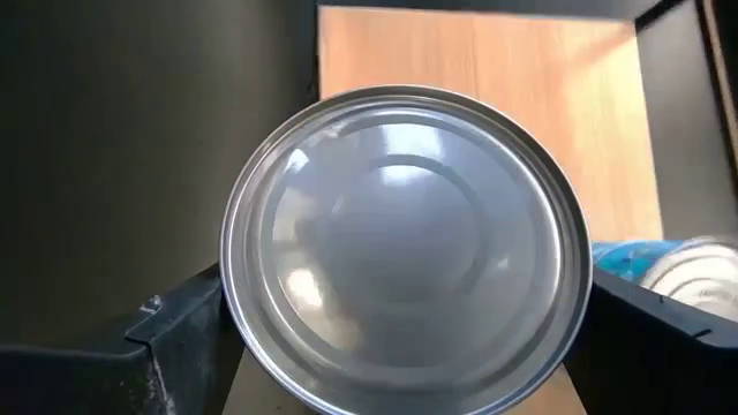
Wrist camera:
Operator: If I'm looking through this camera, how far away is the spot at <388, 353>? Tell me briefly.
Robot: 3.2 inches from the camera.
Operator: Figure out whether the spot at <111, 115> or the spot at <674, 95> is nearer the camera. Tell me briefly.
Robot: The spot at <111, 115>, I think.
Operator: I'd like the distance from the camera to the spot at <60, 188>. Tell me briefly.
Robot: Maybe 8.9 inches.
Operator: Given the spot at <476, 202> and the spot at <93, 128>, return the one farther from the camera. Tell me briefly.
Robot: Probably the spot at <93, 128>.
